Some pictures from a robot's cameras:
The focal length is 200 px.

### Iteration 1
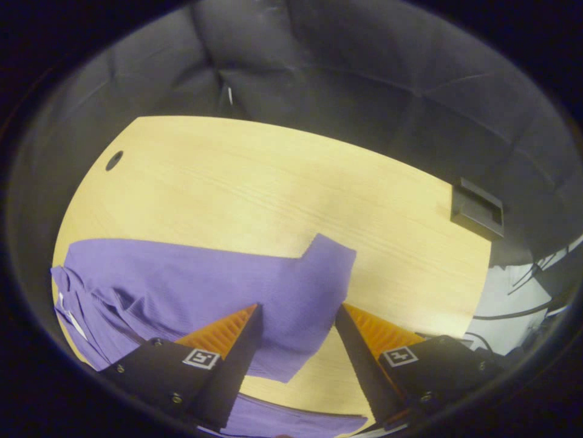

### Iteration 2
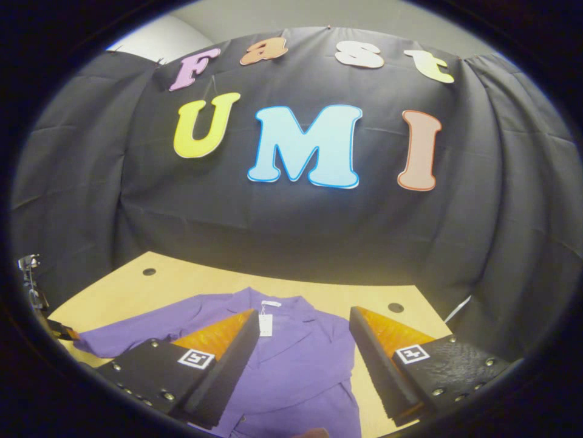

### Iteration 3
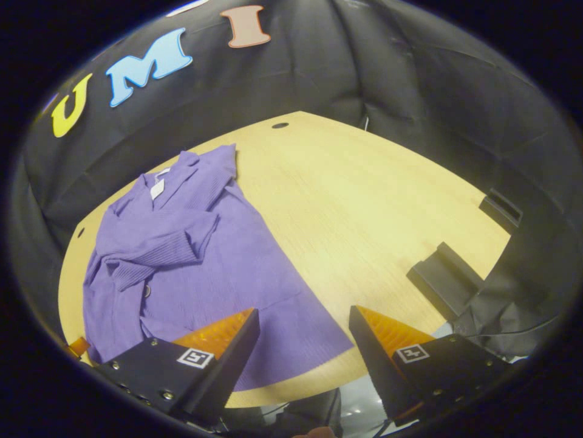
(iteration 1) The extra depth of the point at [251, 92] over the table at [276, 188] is 23 centimeters.

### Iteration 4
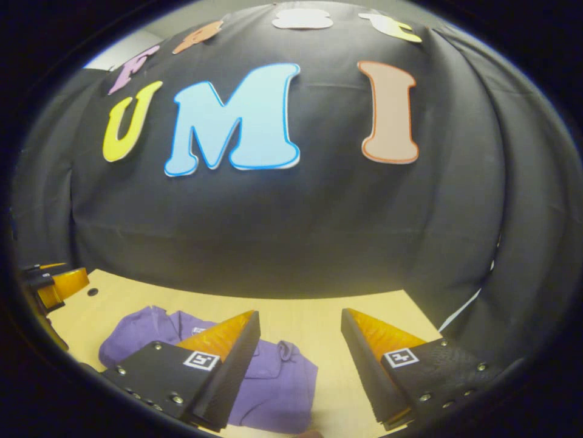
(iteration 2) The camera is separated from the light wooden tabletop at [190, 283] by 53 centimeters.
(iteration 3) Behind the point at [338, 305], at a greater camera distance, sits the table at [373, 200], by 8 centimeters.
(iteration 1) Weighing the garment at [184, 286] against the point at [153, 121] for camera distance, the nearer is the garment at [184, 286].
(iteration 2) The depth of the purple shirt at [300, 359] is 29 centimeters.
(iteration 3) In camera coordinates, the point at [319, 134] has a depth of 42 centimeters.
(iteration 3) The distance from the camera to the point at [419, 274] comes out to 13 centimeters.
